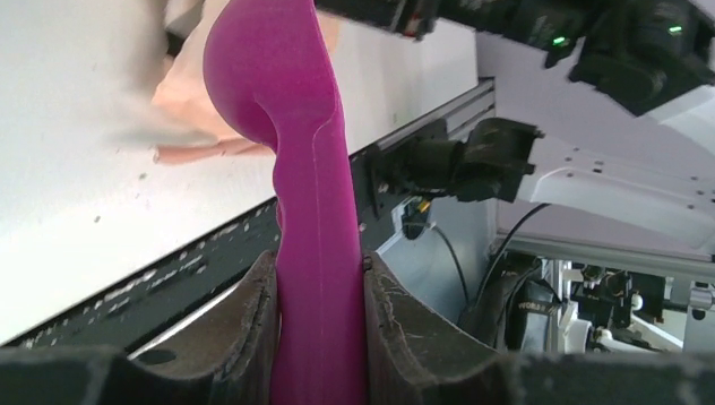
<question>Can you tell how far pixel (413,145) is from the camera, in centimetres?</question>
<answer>59.6 cm.</answer>
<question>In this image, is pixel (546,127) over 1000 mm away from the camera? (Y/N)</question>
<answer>N.</answer>
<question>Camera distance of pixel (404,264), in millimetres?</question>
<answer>644 mm.</answer>
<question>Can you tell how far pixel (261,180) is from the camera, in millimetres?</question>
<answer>416 mm.</answer>
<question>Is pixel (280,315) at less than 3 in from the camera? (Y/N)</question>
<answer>N.</answer>
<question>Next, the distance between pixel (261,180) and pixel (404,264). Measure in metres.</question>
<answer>0.287 m.</answer>
